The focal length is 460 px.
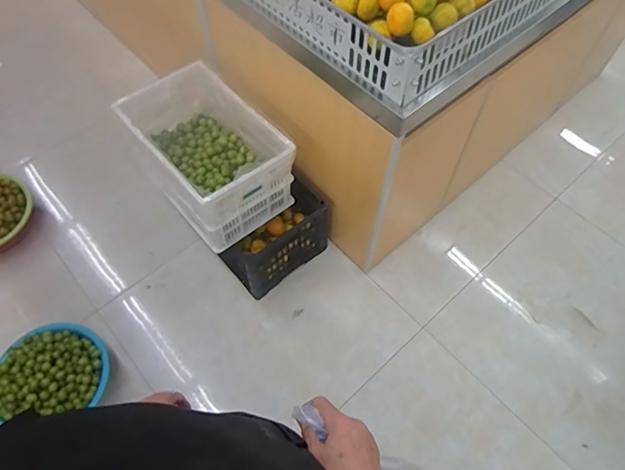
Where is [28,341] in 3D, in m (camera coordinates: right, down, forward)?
(-0.863, 0.325, 1.405)

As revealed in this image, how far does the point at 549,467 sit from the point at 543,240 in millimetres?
767

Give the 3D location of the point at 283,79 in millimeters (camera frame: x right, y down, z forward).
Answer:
(-88, -466, 1391)

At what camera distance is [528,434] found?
139.8 centimetres

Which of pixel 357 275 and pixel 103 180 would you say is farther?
pixel 103 180

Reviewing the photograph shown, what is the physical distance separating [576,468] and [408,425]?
1.589ft

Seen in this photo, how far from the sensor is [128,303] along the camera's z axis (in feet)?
5.229

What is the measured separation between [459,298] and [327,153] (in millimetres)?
702

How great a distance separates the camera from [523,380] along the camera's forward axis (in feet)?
4.872

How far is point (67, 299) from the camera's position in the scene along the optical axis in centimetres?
162.2

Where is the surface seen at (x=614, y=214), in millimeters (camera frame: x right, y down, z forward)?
(1140, -78, 1747)

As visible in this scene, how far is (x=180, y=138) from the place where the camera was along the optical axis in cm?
151.8

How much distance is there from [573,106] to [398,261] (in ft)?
3.648

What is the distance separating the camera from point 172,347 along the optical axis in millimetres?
1540

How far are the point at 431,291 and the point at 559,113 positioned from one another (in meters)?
1.046

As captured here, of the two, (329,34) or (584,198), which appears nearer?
(329,34)

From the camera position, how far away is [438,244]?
1745 millimetres

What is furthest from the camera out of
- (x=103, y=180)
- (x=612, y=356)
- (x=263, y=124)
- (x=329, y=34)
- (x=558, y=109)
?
(x=558, y=109)

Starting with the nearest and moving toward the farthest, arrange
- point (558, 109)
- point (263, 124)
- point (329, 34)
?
point (329, 34)
point (263, 124)
point (558, 109)

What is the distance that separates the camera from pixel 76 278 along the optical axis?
165.1cm

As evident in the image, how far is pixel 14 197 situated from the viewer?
170.0cm

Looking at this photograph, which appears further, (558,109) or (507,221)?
(558,109)

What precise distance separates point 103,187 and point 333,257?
95.2 cm
